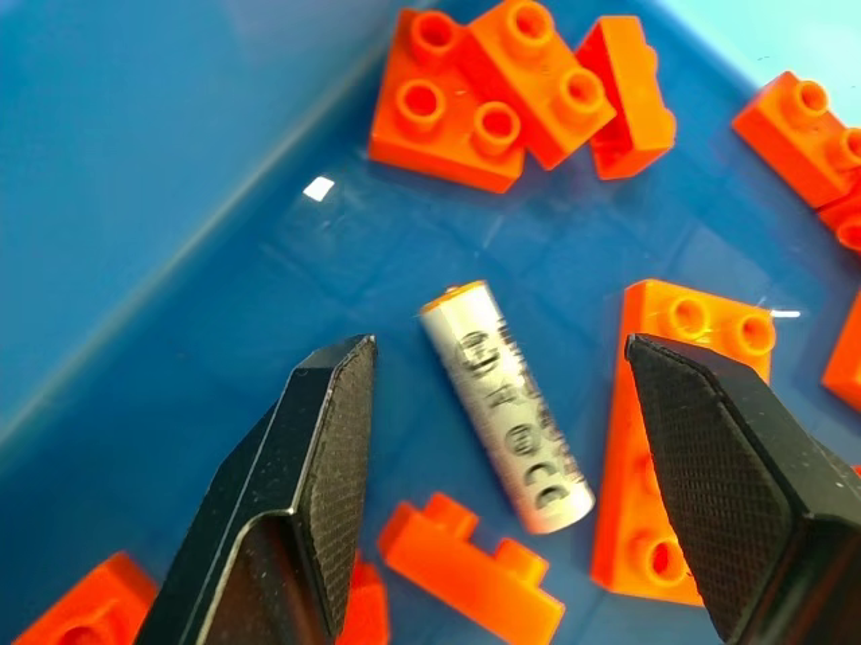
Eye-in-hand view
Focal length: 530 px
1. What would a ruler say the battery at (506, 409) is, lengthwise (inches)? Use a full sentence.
The longest side of the battery at (506, 409) is approximately 2.0 inches.
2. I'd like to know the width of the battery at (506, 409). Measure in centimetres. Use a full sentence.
The width of the battery at (506, 409) is 1.5 centimetres.
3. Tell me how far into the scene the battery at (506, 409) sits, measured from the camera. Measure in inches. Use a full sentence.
The distance from the camera to the battery at (506, 409) is 4.0 inches.
